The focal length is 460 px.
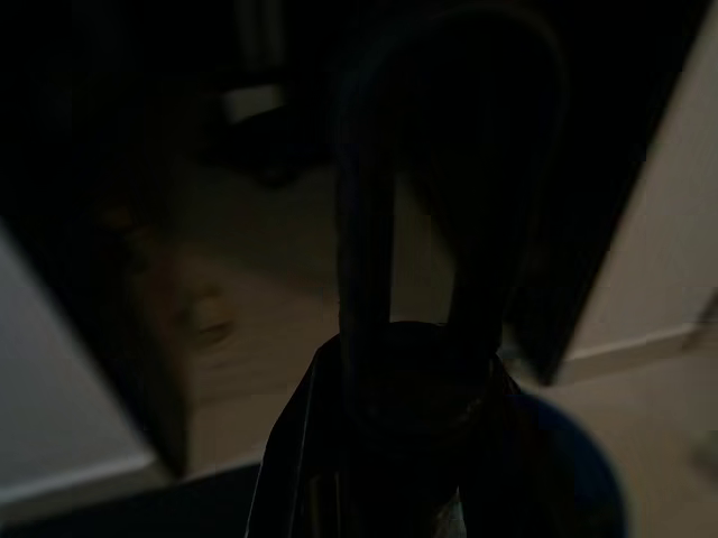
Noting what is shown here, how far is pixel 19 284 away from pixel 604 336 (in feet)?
3.114

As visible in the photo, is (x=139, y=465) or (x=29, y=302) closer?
(x=29, y=302)

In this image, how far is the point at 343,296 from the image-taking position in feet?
0.208

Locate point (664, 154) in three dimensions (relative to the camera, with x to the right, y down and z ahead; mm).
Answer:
(425, -154, 624)

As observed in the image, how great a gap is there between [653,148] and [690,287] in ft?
1.260

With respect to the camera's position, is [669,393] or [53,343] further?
[669,393]

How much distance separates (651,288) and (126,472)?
99.4cm

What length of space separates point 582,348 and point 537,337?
0.084m

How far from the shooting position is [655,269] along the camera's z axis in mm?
795

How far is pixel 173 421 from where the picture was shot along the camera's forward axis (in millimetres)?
849

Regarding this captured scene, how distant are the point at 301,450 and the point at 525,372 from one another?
3.270 feet

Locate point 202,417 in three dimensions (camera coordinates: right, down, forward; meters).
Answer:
(-0.316, 0.311, 0.926)

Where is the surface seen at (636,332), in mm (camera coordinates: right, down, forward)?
(555, 134, 898)

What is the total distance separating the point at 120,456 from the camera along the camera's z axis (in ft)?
2.553

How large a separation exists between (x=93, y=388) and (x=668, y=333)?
105.6cm

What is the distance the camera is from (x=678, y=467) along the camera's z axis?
0.823m

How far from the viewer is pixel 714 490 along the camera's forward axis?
0.801 metres

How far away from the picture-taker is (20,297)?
0.536 meters

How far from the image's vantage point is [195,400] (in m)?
0.955

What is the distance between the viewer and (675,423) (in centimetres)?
87.5

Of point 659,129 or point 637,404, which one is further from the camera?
point 637,404
